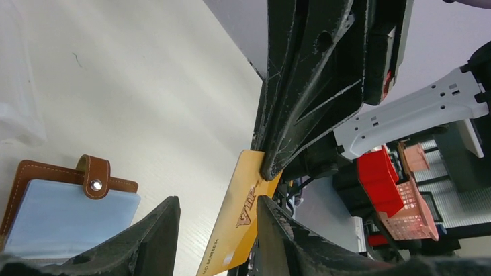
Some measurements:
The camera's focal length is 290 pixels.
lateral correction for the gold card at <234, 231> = right
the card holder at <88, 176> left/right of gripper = left
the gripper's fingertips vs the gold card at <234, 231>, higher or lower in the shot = higher
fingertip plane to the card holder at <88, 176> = 6 cm
